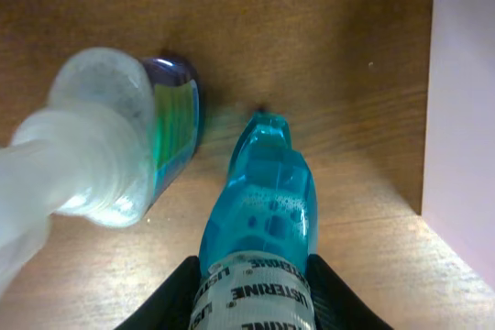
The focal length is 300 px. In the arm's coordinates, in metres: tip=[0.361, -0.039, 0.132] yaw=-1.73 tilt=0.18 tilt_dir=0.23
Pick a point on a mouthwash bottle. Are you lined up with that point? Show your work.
Mouthwash bottle: at (260, 211)
Spot straight below the gripper: (268, 157)
Gap right in the image ≈ 0.001 m
Gap up in the image ≈ 0.017 m, ignoring height (the point only appears below the landing spot because of the viewpoint)
Image right, in the arm's axes = (cos(yaw), sin(yaw)) = (cos(-1.73), sin(-1.73)) = (-0.159, -0.987)
Image up, in the arm's axes = (-sin(yaw), cos(yaw)) = (0.987, -0.159)
Move = gap right * image right + gap up * image up = 0.001 * (-0.159, -0.987) + 0.017 * (0.987, -0.159) = (0.017, -0.004) m
Goal = tip + move = (0.361, -0.039) + (0.017, -0.004) = (0.378, -0.043) m
Length of the move = sqrt(0.017^2 + (-0.004)^2) = 0.017 m
Lined up (within 0.02 m)? 0.017 < 0.02, so yes
